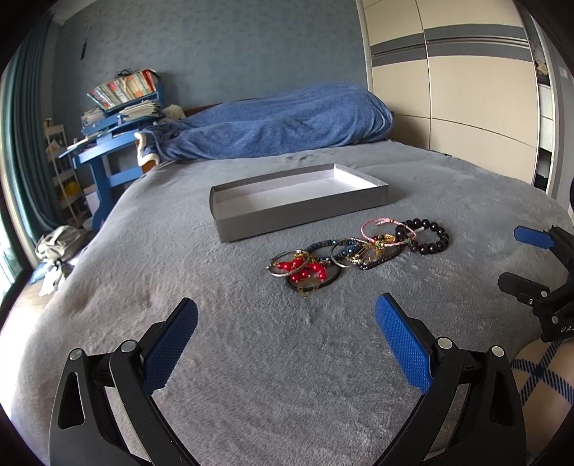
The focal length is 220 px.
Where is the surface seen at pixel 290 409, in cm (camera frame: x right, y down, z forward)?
(0.2, 10.7, 10.6)

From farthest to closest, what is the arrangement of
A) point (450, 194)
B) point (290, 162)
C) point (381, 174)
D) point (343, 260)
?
point (290, 162)
point (381, 174)
point (450, 194)
point (343, 260)

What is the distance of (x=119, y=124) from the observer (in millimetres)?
1037

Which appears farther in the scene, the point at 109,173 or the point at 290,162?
the point at 109,173

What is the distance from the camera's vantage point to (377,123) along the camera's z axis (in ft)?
3.211

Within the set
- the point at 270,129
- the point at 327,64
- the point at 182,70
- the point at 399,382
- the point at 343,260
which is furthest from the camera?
the point at 327,64

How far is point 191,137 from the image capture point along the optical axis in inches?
36.86

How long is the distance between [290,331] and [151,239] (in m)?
0.289

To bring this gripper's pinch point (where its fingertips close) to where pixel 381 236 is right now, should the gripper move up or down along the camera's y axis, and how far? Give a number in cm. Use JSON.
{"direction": "up", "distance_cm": 3.5}

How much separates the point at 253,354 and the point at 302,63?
6.879ft

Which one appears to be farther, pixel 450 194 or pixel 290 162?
pixel 290 162

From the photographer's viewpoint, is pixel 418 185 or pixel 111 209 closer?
pixel 418 185

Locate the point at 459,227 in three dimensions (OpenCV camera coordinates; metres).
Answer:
(0.272, -0.015, 0.270)

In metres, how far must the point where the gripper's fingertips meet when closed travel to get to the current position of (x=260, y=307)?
0.072

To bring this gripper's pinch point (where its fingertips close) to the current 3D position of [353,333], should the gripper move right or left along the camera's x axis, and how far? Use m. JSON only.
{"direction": "right", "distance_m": 0.051}

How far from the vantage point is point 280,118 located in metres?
1.031

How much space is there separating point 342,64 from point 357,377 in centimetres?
229.2

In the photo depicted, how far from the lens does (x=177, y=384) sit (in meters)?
0.120

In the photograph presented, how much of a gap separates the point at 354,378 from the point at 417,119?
187.2 cm

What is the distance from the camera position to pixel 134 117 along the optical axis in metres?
0.935

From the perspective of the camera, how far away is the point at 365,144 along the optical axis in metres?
1.035

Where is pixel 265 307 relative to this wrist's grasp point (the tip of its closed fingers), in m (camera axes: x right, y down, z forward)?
(-0.019, 0.029, 0.060)

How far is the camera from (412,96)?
129.1 cm

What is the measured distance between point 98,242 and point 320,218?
0.421m

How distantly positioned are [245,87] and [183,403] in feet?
6.390

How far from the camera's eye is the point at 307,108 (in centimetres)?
106.5

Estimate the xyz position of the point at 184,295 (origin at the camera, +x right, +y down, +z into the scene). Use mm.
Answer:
(-108, 62, 211)
